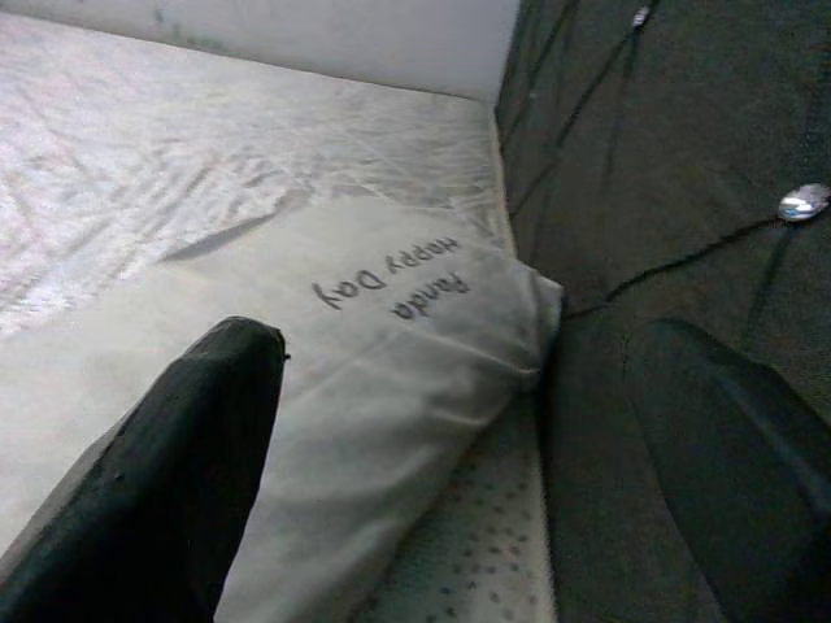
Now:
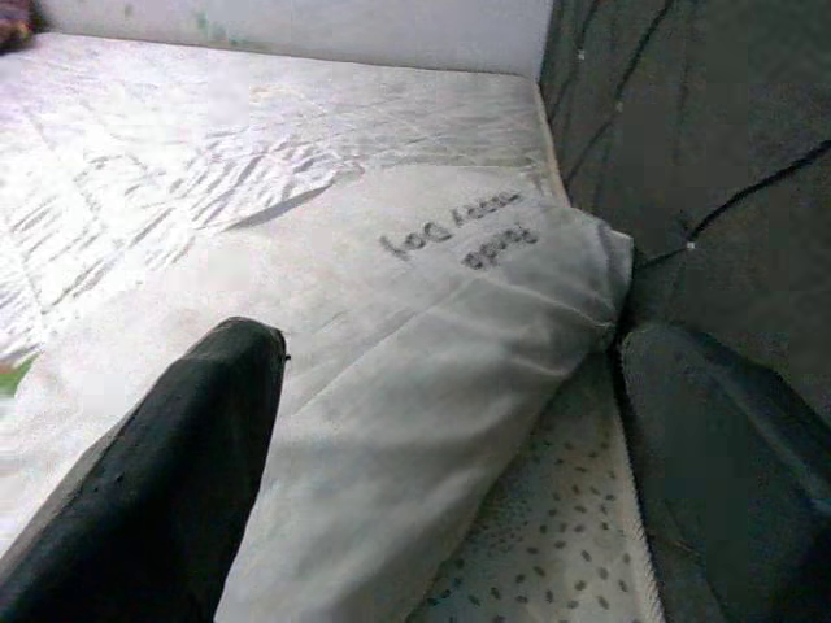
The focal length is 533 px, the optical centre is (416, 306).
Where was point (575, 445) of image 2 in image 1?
[495, 485]
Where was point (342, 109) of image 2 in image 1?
[298, 123]
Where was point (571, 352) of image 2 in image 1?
[493, 400]
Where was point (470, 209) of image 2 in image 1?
[406, 256]
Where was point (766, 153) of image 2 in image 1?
[669, 239]
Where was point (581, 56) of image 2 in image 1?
[532, 95]
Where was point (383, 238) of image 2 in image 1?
[315, 285]
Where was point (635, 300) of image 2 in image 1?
[561, 347]
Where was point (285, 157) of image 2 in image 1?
[235, 170]
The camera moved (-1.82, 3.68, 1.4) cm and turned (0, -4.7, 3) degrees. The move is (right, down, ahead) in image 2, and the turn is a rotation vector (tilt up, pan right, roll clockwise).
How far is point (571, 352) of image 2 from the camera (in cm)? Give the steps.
Same point in image 1: (493, 400)
Lens distortion: small
Corrected for the turn = (493, 400) rotated by (0, 4.7, -3) degrees = (543, 396)
Shift in y = 396 − 352 = 44 px
Pixels from centre = 396 − 306 = 90 px
Depth = (focal length × move down − pixels from centre × move ahead) / shift = (533 × 3.68 − 90 × 1.4) / 44 = (1961.44 − 126) / 44 = 1835.44 / 44 = 41.7 cm
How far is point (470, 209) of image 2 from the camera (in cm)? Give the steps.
Same point in image 1: (406, 256)
Lens distortion: small
Corrected for the turn = (406, 256) rotated by (0, 4.7, -3) degrees = (447, 255)
Shift in y = 255 − 209 = 46 px
Pixels from centre = 255 − 306 = -51 px
Depth = (focal length × move down − pixels from centre × move ahead) / shift = (533 × 3.68 − (-51) × 1.4) / 46 = (1961.44 − (-71.4)) / 46 = 2032.84 / 46 = 44.2 cm
